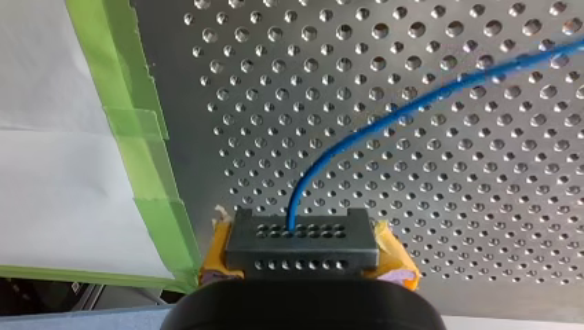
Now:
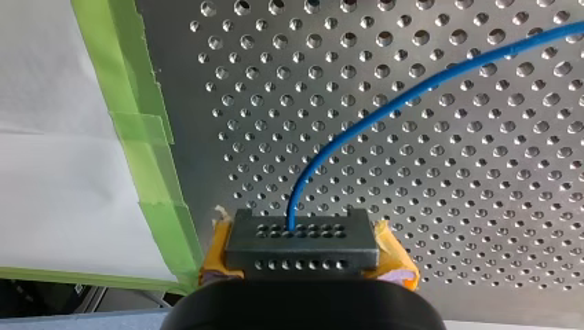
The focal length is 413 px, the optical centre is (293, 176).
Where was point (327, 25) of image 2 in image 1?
[322, 17]
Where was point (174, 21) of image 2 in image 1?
[167, 14]
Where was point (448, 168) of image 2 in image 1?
[445, 162]
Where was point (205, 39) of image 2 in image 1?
[199, 32]
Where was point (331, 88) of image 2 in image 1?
[326, 81]
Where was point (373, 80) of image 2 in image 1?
[370, 73]
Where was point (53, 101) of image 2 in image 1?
[46, 96]
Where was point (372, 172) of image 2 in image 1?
[369, 167]
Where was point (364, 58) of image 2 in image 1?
[360, 50]
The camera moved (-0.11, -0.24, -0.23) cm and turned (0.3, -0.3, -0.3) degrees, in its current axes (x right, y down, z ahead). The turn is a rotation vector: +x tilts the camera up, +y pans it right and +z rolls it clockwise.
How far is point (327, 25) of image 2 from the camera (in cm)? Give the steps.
Match in image 1: (322, 17)
Lens distortion: small
Without the rotation = (322, 17) rotated by (-0.3, 0.3, 0.3) degrees = (325, 20)
Disparity in y = 20 - 25 = -5 px, too small to triangulate
Depth by eye ~ 23.8 cm
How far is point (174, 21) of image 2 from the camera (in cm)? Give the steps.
Match in image 1: (167, 14)
Lens distortion: small
Without the rotation = (167, 14) rotated by (-0.3, 0.3, 0.3) degrees = (170, 16)
Disparity in y = 16 - 21 = -5 px, too small to triangulate
Depth by eye ~ 24.8 cm
